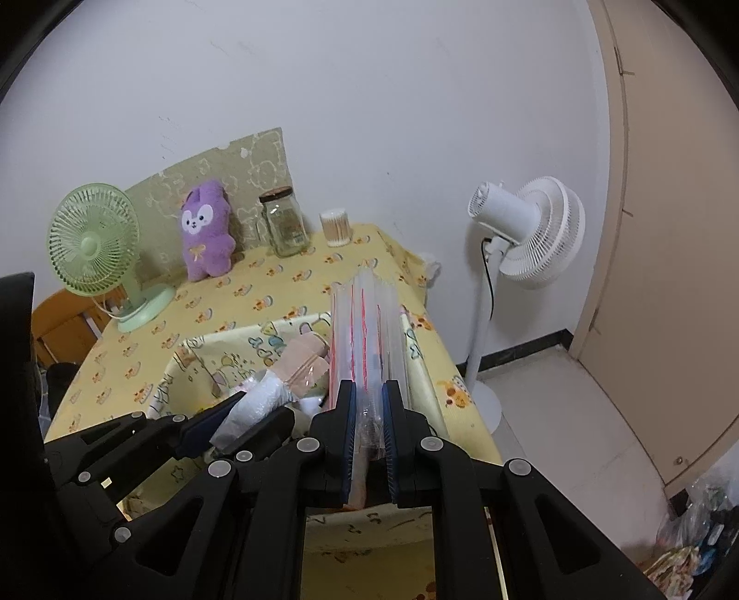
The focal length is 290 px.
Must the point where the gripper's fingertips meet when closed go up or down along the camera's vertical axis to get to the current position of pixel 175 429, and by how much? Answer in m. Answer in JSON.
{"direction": "down", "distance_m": 0.018}

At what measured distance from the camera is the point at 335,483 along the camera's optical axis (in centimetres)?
6.8

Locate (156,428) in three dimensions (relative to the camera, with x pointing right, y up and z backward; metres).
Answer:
(-0.101, -0.053, -0.101)

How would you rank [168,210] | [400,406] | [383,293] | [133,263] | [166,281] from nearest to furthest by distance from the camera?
1. [400,406]
2. [383,293]
3. [133,263]
4. [168,210]
5. [166,281]

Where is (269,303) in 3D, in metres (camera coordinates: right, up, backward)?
(-0.158, 0.023, -0.440)

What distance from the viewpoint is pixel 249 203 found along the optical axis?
606 millimetres

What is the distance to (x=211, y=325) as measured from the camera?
41.8 cm

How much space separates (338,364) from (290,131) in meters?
0.611

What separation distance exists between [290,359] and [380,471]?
0.078 m

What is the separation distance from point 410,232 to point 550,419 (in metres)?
0.898

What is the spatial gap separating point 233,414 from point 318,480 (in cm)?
8.2

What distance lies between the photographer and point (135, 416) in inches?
4.17

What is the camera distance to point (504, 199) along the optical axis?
52.6 cm

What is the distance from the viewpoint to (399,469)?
7.2cm

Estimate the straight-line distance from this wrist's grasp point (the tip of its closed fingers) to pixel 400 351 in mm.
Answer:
34

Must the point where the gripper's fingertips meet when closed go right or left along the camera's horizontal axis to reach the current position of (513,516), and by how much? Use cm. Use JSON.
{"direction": "right", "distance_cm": 3.5}

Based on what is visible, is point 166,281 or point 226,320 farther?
point 166,281

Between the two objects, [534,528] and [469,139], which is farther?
[469,139]

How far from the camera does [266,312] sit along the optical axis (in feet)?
1.375

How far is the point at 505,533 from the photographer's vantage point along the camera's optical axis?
0.172 ft

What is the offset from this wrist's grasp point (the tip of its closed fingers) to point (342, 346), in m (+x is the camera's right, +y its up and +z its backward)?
(-0.014, 0.021, -0.020)

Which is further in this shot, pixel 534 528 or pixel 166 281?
pixel 166 281

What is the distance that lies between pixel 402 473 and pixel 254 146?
2.265 ft

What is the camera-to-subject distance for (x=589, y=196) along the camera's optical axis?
28.29 inches

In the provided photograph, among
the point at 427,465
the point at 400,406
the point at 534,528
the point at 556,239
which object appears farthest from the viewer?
the point at 556,239

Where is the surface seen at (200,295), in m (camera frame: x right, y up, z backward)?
(-0.344, 0.047, -0.517)

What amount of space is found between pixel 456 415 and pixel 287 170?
61.3 centimetres
